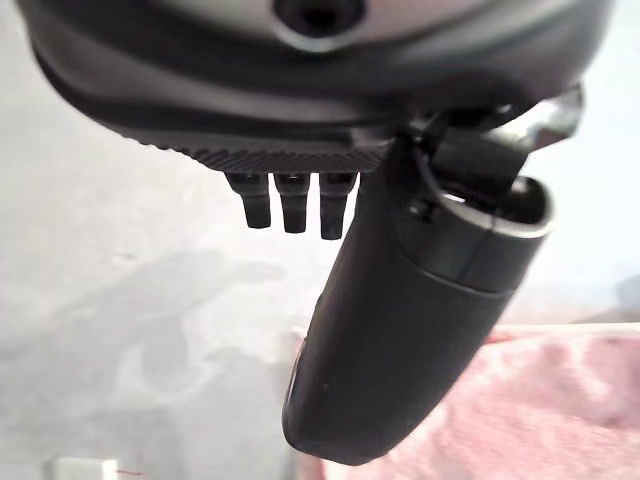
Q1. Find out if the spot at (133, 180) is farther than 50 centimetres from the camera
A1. No.

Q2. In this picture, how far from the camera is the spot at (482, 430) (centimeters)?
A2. 21.0 centimetres.

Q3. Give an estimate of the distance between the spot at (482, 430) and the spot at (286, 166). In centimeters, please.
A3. 23.5 centimetres.

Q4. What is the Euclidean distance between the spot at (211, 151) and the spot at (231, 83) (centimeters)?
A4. 2.2 centimetres.

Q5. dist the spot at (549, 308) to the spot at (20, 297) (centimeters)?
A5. 56.1 centimetres.

